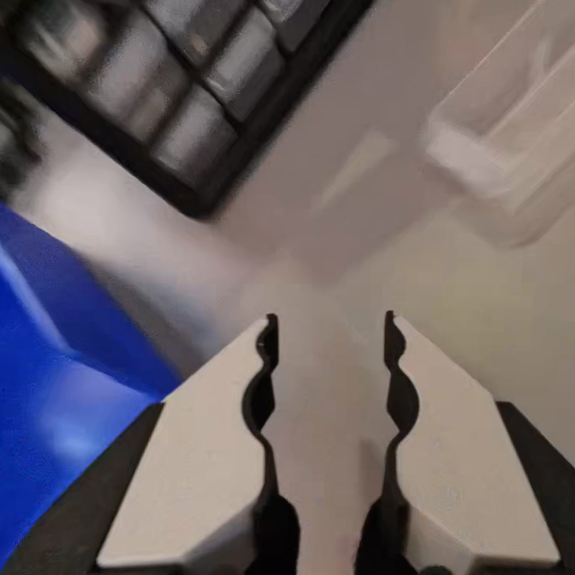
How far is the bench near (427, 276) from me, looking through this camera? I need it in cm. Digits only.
21.6
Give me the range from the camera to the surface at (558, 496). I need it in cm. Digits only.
6.1
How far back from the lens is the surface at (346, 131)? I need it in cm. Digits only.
29.5
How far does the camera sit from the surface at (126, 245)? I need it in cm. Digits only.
37.4
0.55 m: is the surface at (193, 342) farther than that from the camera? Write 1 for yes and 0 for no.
0
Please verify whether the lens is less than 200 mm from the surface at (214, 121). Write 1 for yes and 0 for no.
0
